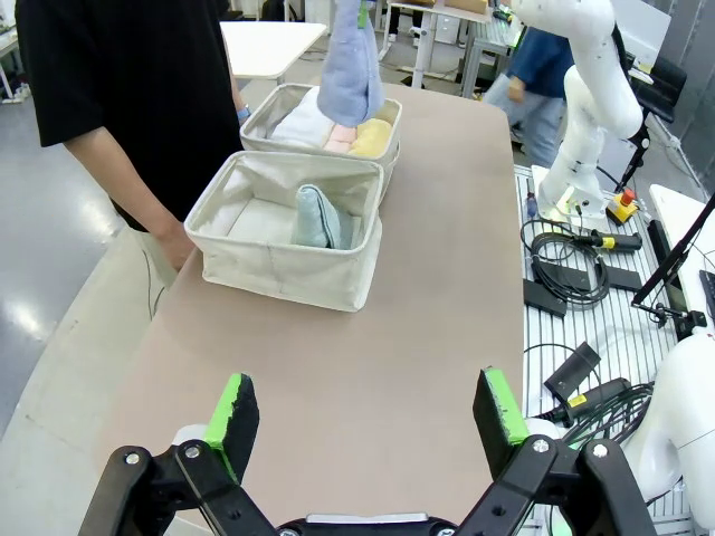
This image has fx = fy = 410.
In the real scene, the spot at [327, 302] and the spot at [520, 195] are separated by 717 mm, point to point.
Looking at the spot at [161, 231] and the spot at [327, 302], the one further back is the spot at [161, 231].
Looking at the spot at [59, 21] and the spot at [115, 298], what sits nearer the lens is the spot at [59, 21].
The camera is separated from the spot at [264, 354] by 583 mm.
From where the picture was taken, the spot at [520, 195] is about 1062 mm away.
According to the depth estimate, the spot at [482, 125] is 1020 mm from the camera.
